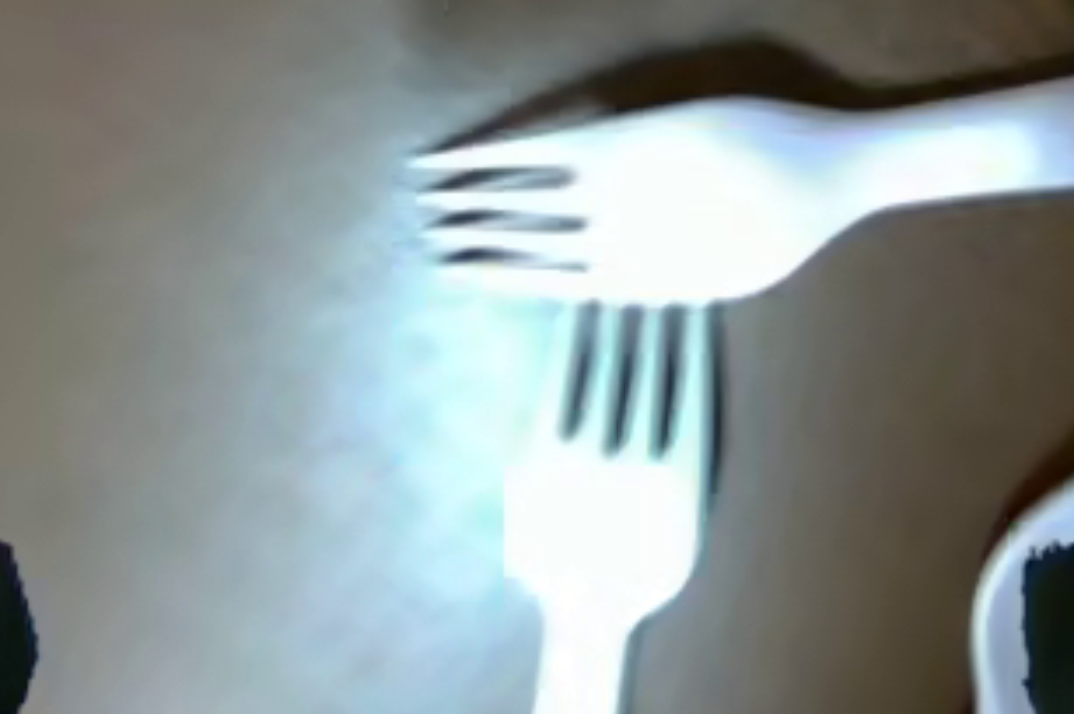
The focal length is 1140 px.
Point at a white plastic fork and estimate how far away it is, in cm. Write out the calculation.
Pixel: (610, 481)
Opposite edges: (507, 557), (688, 578)
Span in the image = sqrt((688 - 507)^2 + (578 - 557)^2) = 182 px
Physical span ≈ 2.7 cm
Distance from the camera = focal length * physical span / span in the image = 1140 * 2.7 / 182 = 16.9 cm
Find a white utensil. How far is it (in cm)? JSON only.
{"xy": [687, 201], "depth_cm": 14.2}
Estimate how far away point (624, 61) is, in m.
0.143
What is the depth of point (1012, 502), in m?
0.154
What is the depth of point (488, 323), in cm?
16.0
